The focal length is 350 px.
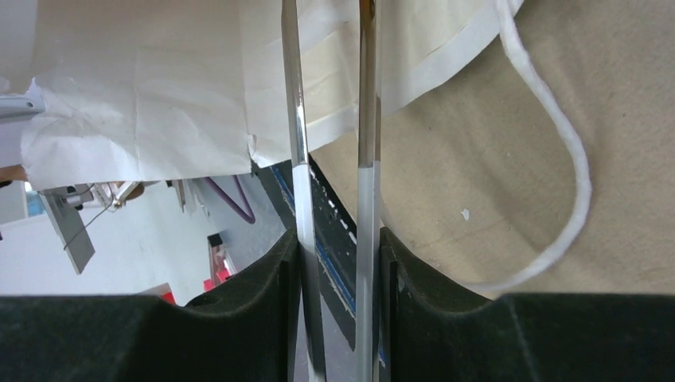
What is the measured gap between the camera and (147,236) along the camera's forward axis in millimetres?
2708

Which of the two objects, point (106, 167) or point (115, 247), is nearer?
point (106, 167)

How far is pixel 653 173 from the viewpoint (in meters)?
0.103

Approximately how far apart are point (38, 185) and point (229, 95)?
0.099 m

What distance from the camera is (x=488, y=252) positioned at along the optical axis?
166 mm

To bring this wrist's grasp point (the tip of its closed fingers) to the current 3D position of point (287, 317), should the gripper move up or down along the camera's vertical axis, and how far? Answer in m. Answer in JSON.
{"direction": "down", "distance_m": 0.017}

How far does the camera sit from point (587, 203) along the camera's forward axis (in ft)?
0.397

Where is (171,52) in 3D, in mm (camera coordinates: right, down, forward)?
(-84, -70, 166)

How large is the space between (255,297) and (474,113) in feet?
0.398

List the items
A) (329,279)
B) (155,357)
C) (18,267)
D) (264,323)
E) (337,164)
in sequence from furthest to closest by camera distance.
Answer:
(18,267)
(329,279)
(337,164)
(264,323)
(155,357)

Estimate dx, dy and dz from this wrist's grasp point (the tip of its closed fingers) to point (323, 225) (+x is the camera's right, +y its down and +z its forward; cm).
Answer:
(-1.7, 1.1, 15.8)

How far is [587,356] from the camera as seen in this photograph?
3.1 cm

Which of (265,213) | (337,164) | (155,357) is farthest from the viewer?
(265,213)

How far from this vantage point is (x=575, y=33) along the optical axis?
0.357 feet

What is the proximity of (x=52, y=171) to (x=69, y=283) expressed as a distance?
3021 mm

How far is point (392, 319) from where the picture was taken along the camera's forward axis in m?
0.088

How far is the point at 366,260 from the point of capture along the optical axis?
0.127m

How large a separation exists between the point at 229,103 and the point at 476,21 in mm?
118

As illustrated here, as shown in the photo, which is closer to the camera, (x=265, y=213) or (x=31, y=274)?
(x=265, y=213)

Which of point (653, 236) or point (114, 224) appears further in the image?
point (114, 224)

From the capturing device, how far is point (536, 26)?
11.8cm

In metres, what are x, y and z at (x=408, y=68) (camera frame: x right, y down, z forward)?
(0.028, -0.055, 0.148)

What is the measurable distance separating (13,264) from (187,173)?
10.652 feet

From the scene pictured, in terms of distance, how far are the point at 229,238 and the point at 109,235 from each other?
255.2 centimetres

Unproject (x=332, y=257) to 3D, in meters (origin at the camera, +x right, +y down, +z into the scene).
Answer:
(-0.010, 0.056, 0.314)

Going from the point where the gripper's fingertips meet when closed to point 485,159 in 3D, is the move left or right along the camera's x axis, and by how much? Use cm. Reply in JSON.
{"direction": "right", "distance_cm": 6.4}

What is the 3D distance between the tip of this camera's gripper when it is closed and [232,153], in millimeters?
68
